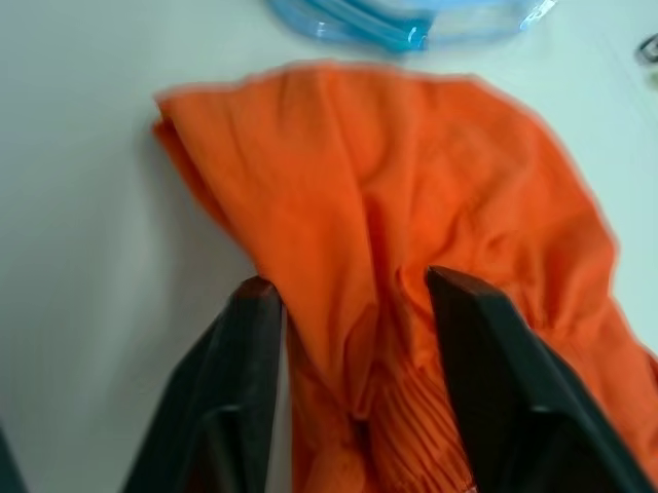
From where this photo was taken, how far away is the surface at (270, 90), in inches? 5in
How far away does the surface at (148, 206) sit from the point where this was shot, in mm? 117mm
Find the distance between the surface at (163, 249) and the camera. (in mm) 115mm
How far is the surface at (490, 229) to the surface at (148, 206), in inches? 4in
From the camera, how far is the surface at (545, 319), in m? 0.14m
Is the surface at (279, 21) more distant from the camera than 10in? no
